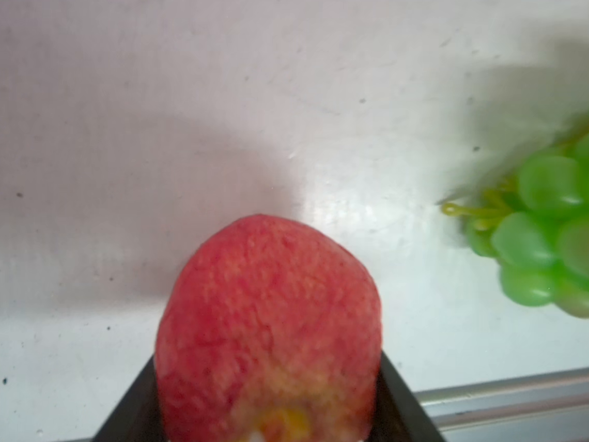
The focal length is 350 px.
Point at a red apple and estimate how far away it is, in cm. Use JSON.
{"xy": [268, 335], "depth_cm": 7.0}
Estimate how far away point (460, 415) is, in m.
0.173
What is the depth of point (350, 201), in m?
0.130
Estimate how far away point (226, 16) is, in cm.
10.7
